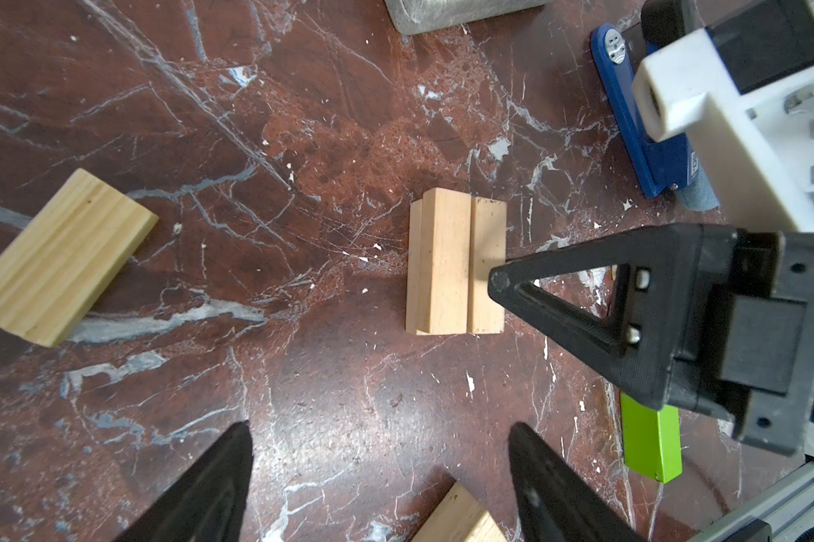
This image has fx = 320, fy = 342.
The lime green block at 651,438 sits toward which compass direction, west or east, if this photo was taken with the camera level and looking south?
West.
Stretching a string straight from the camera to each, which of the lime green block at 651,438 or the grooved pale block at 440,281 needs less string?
The grooved pale block.
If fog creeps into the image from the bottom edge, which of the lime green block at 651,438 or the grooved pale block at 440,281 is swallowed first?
The lime green block.
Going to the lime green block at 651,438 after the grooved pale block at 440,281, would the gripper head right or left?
Right.
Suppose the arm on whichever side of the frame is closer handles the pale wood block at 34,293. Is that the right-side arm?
No.
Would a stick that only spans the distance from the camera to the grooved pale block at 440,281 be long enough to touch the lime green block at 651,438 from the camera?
No.
